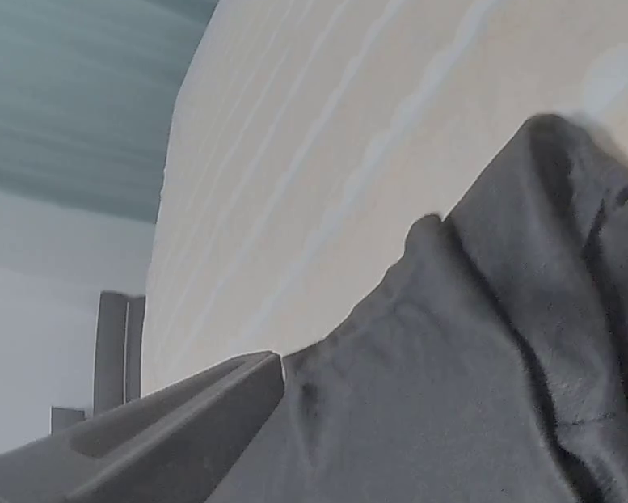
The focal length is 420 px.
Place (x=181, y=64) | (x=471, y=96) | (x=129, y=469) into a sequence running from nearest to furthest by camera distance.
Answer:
1. (x=129, y=469)
2. (x=471, y=96)
3. (x=181, y=64)

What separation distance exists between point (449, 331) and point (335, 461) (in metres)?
0.109

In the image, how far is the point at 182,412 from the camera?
0.078 m

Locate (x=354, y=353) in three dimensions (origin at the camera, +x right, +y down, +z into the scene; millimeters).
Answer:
(18, 49, 205)

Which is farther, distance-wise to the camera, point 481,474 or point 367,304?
point 367,304

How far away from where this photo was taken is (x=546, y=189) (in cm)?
10.7

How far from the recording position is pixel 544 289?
107mm

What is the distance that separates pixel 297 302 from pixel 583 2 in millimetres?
235

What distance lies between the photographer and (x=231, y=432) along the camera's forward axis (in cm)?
8.9

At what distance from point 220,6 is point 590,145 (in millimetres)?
1287

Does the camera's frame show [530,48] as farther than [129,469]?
Yes

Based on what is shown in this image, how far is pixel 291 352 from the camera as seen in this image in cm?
28.3

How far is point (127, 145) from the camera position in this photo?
80.65 inches

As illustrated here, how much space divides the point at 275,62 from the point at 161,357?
1.909 feet

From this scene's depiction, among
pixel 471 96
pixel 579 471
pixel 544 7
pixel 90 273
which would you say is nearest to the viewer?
pixel 579 471

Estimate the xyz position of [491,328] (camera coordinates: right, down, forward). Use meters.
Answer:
(0.053, 0.026, 0.124)

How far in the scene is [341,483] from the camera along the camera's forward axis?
20.5cm

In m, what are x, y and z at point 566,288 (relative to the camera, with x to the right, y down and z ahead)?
(0.066, 0.013, 0.101)

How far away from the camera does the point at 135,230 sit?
2.612m

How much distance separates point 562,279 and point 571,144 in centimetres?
4.0

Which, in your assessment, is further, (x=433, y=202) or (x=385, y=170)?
(x=385, y=170)

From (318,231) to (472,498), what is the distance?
175 millimetres

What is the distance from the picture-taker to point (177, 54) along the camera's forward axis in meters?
1.615
